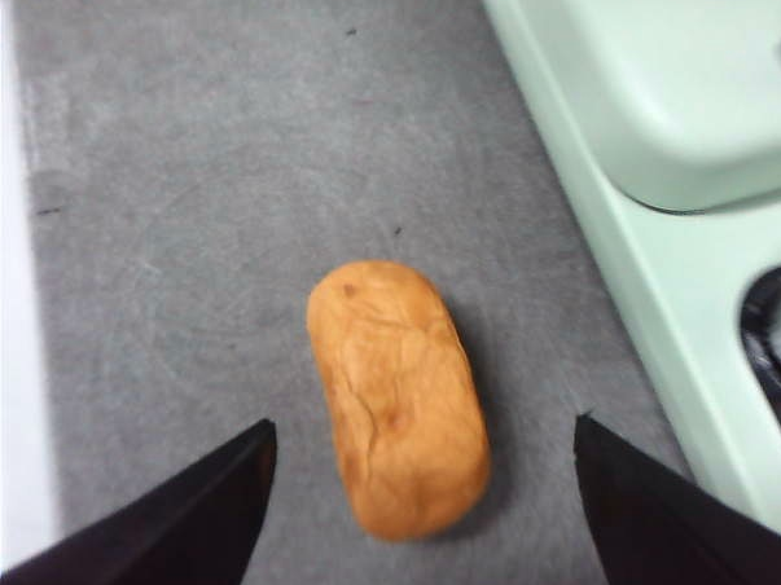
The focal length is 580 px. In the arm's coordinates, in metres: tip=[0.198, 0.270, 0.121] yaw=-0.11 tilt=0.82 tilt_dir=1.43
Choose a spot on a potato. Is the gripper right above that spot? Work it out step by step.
Potato: pixel (398, 397)
Where the gripper would land: (421, 473)
Error right in the image ≈ -0.007 m
Error up in the image ≈ 0.021 m
Image right, in the arm's axes = (cos(yaw), sin(yaw)) = (cos(-0.11), sin(-0.11)) = (0.994, -0.110)
Image up, in the arm's axes = (-sin(yaw), cos(yaw)) = (0.110, 0.994)
Move = error right × image right + error up × image up = -0.007 × (0.994, -0.110) + 0.021 × (0.110, 0.994) = (-0.005, 0.022) m
Target = tip + move = (0.198, 0.270) + (-0.005, 0.022) = (0.193, 0.292) m
Length of the move = √((-0.005)² + 0.022²) = 0.023 m
Lined up (within 0.02 m)? 0.023 ≥ 0.02, so no
